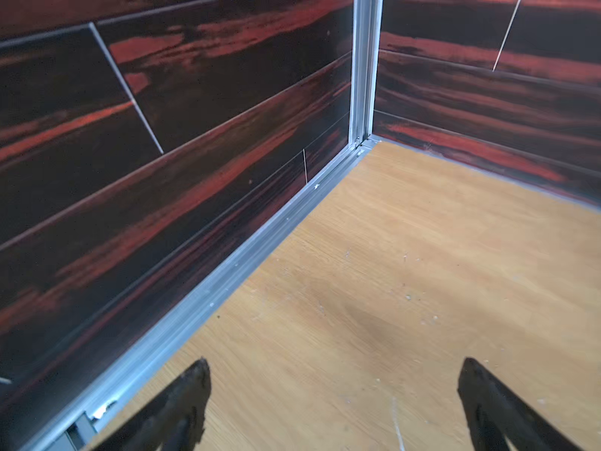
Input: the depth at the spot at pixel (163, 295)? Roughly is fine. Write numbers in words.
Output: three hundred seventy-one millimetres
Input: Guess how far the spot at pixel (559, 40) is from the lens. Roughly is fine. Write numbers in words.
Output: three hundred two millimetres
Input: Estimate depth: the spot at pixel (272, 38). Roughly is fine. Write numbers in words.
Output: three hundred forty-eight millimetres
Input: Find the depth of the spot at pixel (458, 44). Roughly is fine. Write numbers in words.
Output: three hundred seventy-six millimetres
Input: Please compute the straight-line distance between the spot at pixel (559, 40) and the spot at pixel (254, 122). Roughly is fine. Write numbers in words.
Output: four hundred twenty-seven millimetres
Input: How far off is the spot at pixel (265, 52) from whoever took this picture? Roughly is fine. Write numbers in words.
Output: three hundred forty-seven millimetres
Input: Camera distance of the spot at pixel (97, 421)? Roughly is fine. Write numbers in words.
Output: three hundred nine millimetres
